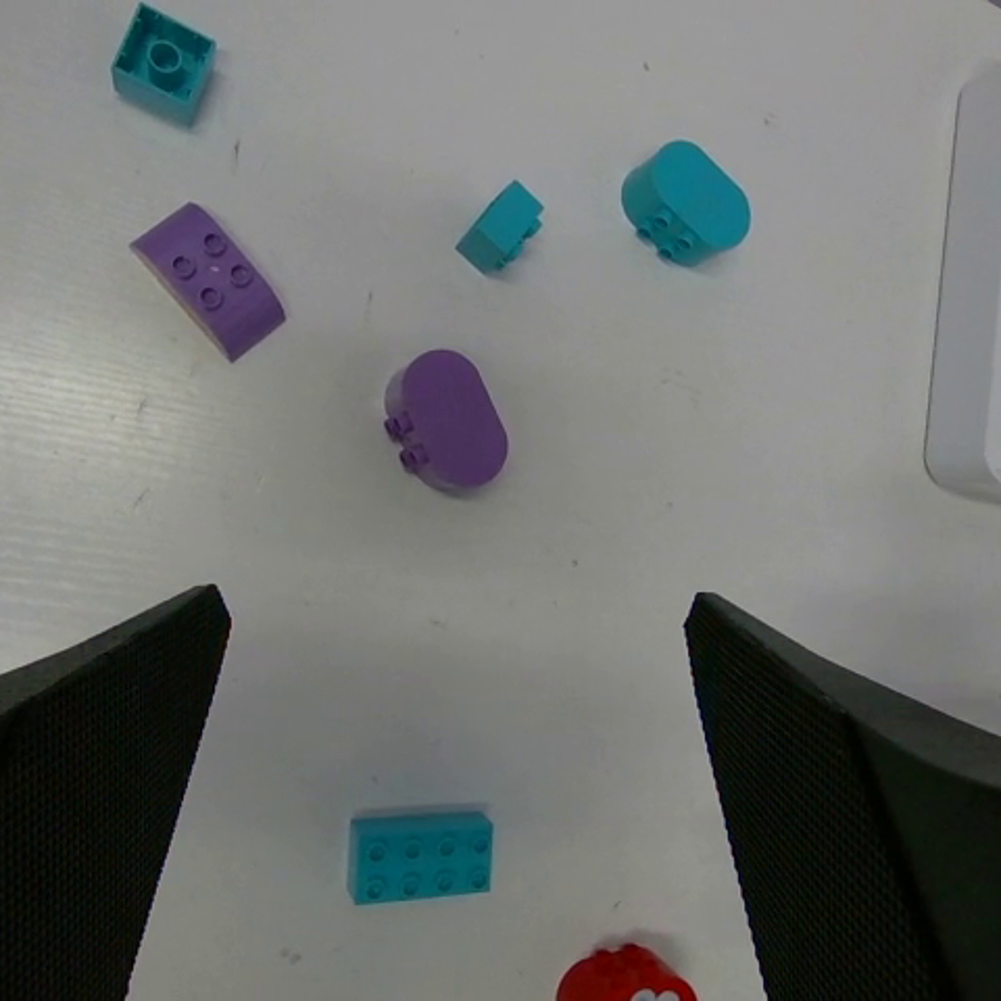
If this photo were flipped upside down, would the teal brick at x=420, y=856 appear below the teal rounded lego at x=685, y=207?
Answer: No.
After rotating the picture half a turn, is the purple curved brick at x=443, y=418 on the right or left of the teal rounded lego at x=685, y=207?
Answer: Right.
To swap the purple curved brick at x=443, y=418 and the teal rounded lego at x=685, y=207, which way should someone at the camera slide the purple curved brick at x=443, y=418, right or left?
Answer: Right.
